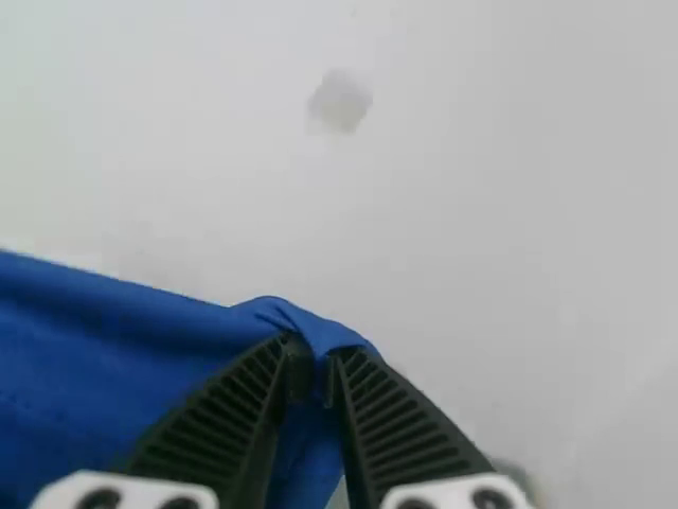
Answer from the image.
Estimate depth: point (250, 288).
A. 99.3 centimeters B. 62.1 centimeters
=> B
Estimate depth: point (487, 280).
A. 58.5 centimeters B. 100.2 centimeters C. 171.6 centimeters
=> A
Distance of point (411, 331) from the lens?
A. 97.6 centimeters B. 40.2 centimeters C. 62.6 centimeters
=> C
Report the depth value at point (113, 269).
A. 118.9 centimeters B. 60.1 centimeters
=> B
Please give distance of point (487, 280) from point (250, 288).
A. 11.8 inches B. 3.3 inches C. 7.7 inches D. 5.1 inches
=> A
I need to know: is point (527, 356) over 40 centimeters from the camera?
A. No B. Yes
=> B
